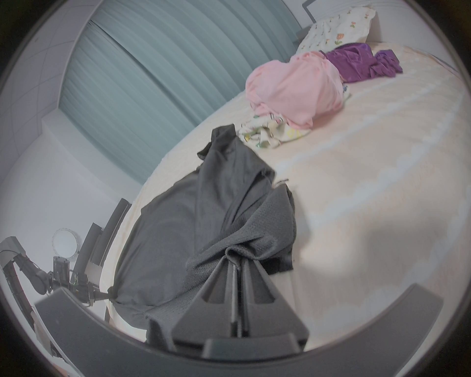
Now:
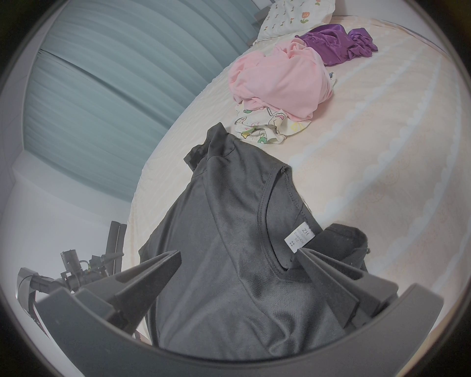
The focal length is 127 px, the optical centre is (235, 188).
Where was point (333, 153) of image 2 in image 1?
[324, 163]
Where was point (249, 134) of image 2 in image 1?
[250, 137]
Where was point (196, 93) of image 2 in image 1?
[228, 99]
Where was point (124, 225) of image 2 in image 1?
[130, 205]
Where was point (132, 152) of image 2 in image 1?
[157, 140]
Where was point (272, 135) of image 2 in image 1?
[266, 137]
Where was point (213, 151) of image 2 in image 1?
[214, 146]
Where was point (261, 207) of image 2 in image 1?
[233, 206]
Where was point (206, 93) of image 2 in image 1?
[234, 100]
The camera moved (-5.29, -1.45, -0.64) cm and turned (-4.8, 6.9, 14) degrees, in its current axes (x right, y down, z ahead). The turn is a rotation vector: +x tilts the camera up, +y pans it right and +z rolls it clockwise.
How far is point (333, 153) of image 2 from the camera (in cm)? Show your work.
Same point in image 1: (324, 163)
Lens distortion: too large to triangulate
Estimated depth ≈ 13.3 cm
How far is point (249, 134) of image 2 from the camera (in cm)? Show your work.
Same point in image 1: (250, 137)
Lens distortion: small
With the camera's turn undone = (250, 137) rotated by (4.8, -6.9, -14) degrees = (220, 124)
Disparity in x = 220 − 249 = -29 px
Pixels from centre = 220 − 235 = -15 px
Depth = (focal length × move right − pixels from centre × move ahead) ÷ disparity = (127 × (-5.29) − (-15) × (-0.64)) ÷ (-29) = (-671.83 − 9.6) ÷ (-29) = -681.43 ÷ (-29) = 23.5 cm
